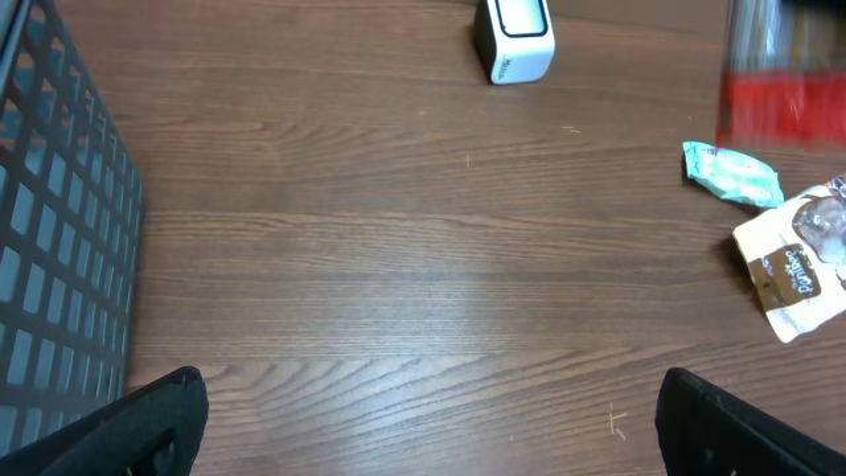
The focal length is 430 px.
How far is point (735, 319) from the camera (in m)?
0.523
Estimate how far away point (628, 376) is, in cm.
46.8
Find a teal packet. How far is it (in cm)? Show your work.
Location: (730, 172)
Edges: (686, 164), (780, 188)
Size in pixels = sqrt((780 - 686)^2 + (188 - 164)^2) = 97 px
Physical size ≈ 12.6 cm
Depth = focal length * physical size / size in pixels = 430 * 12.6 / 97 = 55.9 cm
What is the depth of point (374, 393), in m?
0.415
